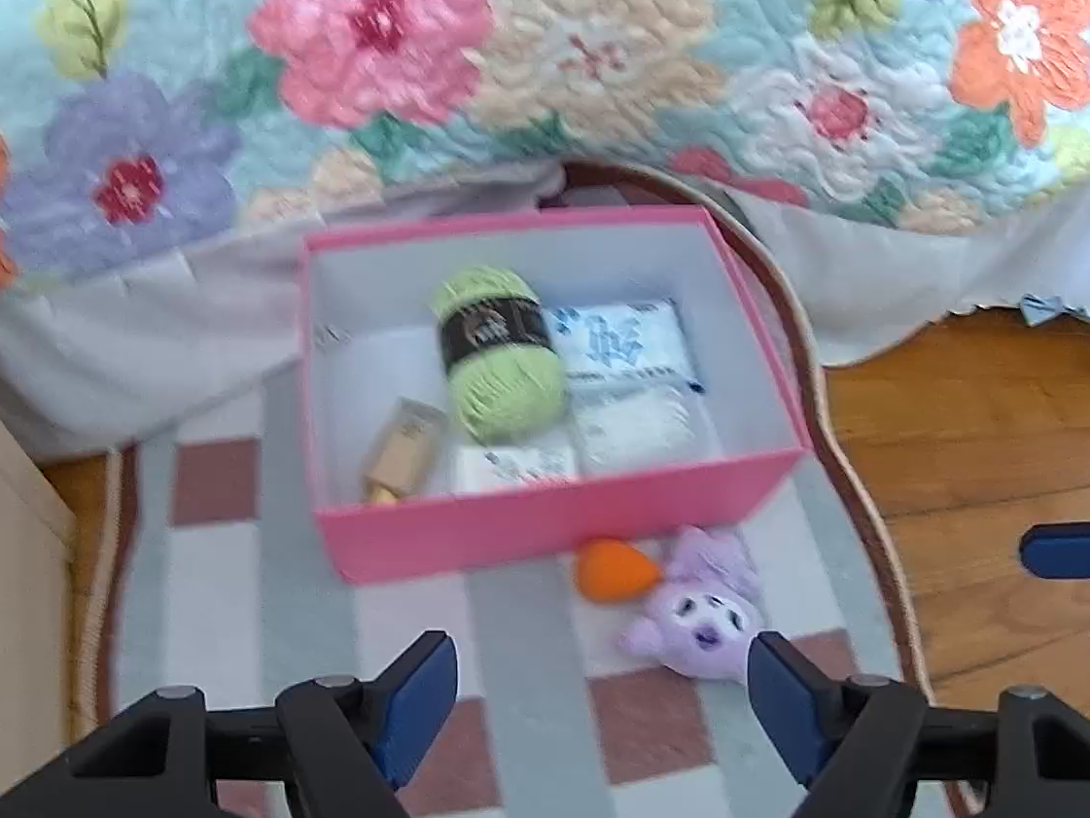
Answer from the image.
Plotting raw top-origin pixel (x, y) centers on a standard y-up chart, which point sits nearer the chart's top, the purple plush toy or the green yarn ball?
The purple plush toy
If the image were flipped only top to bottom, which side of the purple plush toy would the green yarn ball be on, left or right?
Left
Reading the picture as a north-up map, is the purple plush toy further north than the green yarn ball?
No
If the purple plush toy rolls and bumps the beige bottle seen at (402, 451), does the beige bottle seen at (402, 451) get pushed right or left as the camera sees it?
Left
